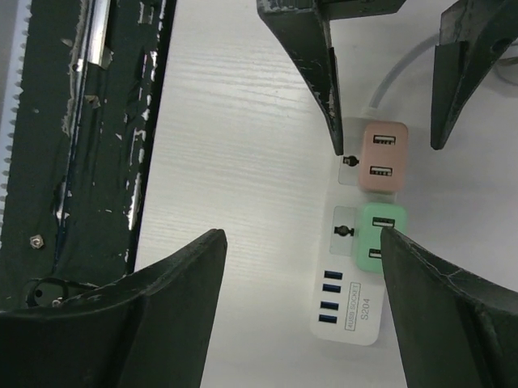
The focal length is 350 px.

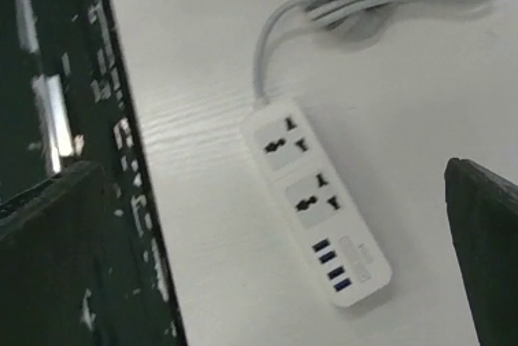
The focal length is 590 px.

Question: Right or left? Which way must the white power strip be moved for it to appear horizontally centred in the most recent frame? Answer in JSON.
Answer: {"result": "left"}

